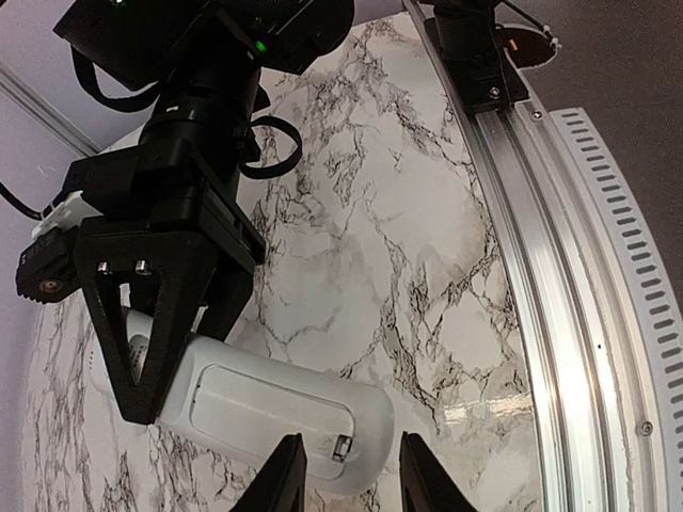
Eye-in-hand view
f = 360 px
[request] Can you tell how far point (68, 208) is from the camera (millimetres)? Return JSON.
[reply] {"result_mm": 147}
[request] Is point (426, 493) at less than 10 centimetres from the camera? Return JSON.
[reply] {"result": true}
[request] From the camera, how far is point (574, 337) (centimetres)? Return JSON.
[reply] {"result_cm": 20.9}
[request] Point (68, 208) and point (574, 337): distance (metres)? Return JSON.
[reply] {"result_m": 0.315}
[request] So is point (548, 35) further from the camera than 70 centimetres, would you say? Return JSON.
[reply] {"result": false}
